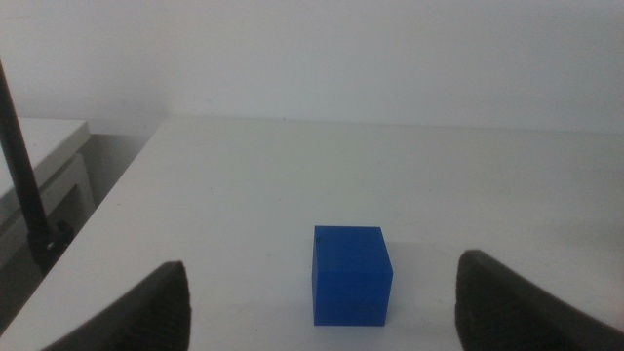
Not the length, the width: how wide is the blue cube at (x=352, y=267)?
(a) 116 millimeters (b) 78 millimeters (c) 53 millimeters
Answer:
c
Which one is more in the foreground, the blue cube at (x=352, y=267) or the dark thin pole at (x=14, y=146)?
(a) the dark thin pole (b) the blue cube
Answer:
b
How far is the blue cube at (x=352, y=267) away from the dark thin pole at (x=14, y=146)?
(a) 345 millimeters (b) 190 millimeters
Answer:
a
